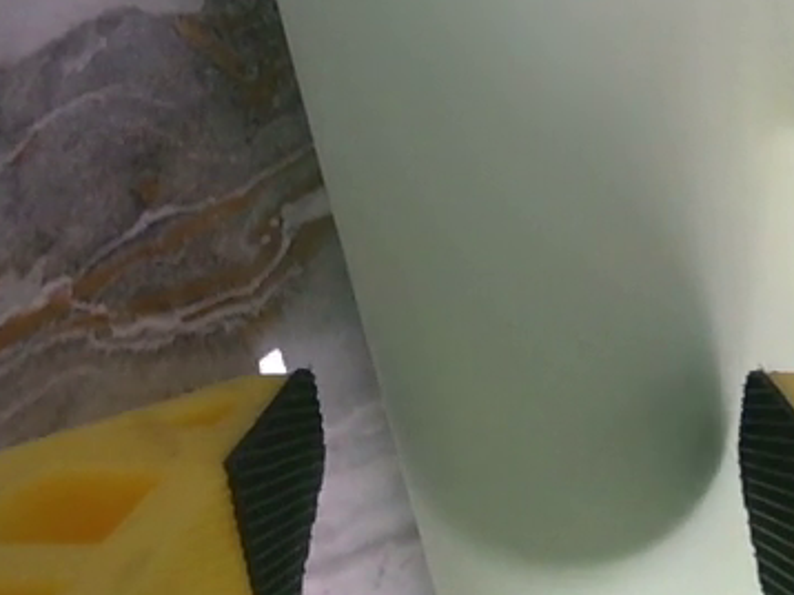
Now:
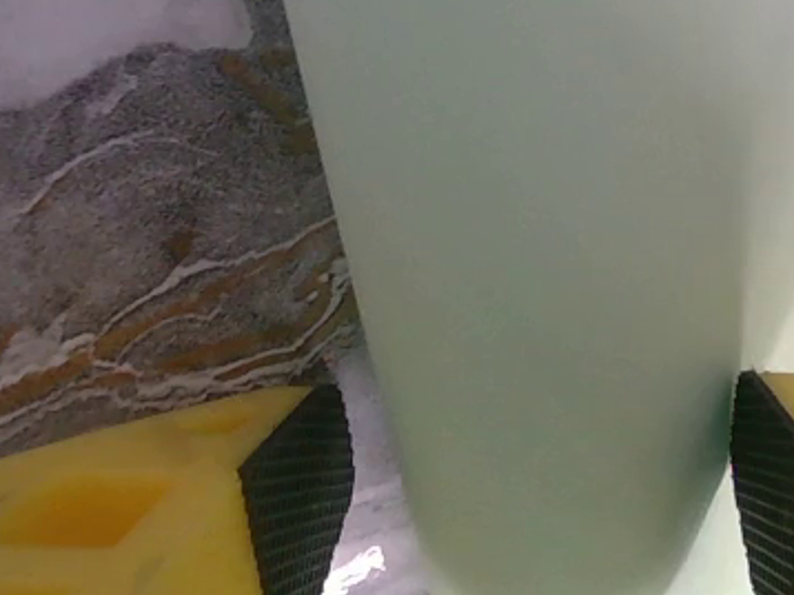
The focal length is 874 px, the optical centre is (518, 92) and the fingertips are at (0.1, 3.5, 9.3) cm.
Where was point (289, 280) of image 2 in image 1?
[244, 225]
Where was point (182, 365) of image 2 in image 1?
[152, 306]
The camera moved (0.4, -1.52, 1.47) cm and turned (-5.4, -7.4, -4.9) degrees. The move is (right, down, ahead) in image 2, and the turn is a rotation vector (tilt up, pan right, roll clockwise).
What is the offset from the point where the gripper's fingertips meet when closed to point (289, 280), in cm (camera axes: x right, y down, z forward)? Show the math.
Same point in image 1: (244, 225)
Lens distortion: small
With the camera's turn undone = (244, 225) rotated by (5.4, 7.4, 4.9) degrees = (359, 121)
Parallax in y = 121 - 280 = -159 px
Pixels from centre = 121 - 92 = 29 px
Depth = (focal length * move down - pixels from centre * move ahead) / parallax = (874 * (-1.52) - 29 * 1.47) / (-159) = (-1328.48 - 42.63) / (-159) = -1371.11 / (-159) = 8.6 cm
Right of the camera = (x - centre x) * depth / focal length = (289 - 518) * 8.6 / 874 = -2.3 cm
Down from the camera = (y - centre y) * depth / focal length = (280 - 92) * 8.6 / 874 = 1.8 cm
From the fingertips = (right, down, depth) - fingertips = (-2.3, 1.8, 8.6) - (0.1, 3.5, 9.3) = (-2.4, -1.7, -0.7) cm
If I closed now, would that point be between the fingertips? maybe
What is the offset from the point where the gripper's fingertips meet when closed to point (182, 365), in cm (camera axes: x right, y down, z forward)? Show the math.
Same point in image 1: (152, 306)
Lens distortion: small
With the camera's turn undone = (152, 306) rotated by (5.4, 7.4, 4.9) degrees = (271, 188)
Parallax in y = 188 - 365 = -177 px
Pixels from centre = 188 - 92 = 96 px
Depth = (focal length * move down - pixels from centre * move ahead) / parallax = (874 * (-1.52) - 96 * 1.47) / (-177) = (-1328.48 - 141.12) / (-177) = -1469.6 / (-177) = 8.3 cm
Right of the camera = (x - centre x) * depth / focal length = (182 - 518) * 8.3 / 874 = -3.2 cm
Down from the camera = (y - centre y) * depth / focal length = (365 - 92) * 8.3 / 874 = 2.6 cm
From the fingertips = (right, down, depth) - fingertips = (-3.2, 2.6, 8.3) - (0.1, 3.5, 9.3) = (-3.3, -0.9, -1.0) cm
If I closed now, would that point be between the fingertips? maybe
